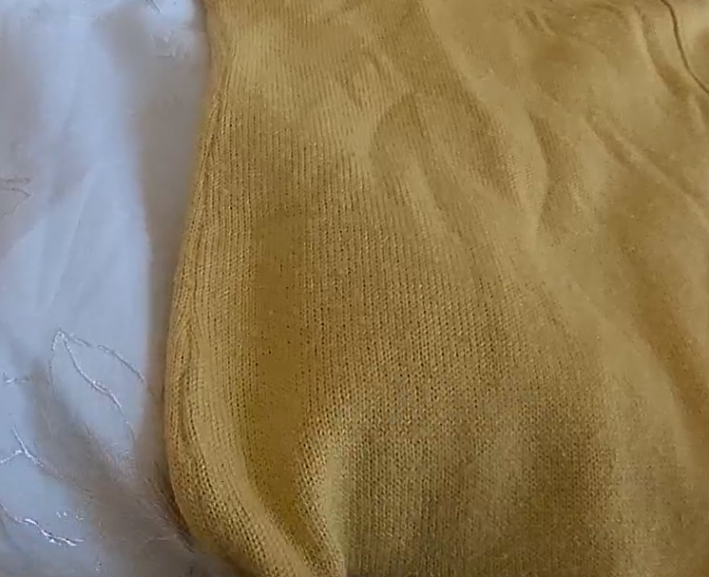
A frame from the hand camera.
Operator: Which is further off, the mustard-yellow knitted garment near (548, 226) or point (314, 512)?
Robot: the mustard-yellow knitted garment near (548, 226)
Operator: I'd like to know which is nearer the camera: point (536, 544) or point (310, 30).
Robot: point (536, 544)
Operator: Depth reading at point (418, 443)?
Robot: 13.8 cm
